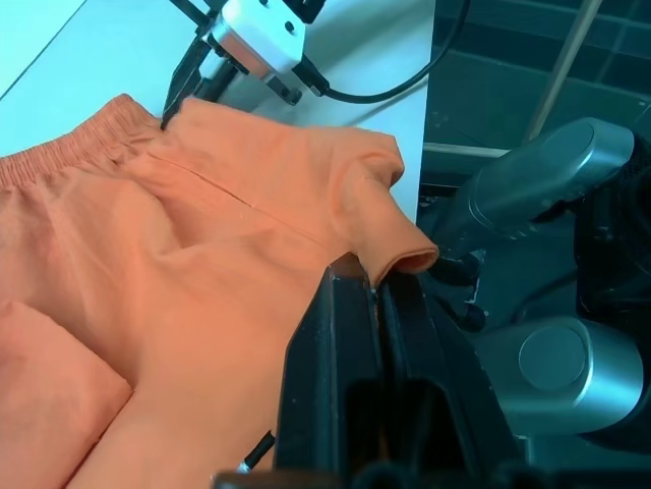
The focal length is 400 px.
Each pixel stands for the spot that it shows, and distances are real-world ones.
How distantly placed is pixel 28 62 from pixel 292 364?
1.602ft

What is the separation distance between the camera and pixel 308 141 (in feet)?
0.40

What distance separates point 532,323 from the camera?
36.2 centimetres

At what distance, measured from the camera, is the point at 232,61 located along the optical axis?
22.6 cm

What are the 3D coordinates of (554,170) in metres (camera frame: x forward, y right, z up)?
(0.403, 0.233, 0.077)

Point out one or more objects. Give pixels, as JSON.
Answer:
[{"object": "shorts", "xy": [203, 256]}]

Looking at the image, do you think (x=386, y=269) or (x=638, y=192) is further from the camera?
(x=638, y=192)

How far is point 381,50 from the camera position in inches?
13.29

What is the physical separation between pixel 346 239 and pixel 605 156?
1.260ft

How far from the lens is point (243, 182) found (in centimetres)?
14.8

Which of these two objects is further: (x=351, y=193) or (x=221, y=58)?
(x=221, y=58)

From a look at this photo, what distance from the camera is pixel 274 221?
5.21 inches

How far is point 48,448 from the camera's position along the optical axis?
0.17 meters

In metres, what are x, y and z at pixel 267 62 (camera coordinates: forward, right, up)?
(0.215, -0.031, 0.099)

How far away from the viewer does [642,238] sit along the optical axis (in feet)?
1.01

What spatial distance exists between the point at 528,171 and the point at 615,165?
8.3cm

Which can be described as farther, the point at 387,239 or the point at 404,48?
the point at 404,48

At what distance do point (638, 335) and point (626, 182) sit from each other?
0.13m
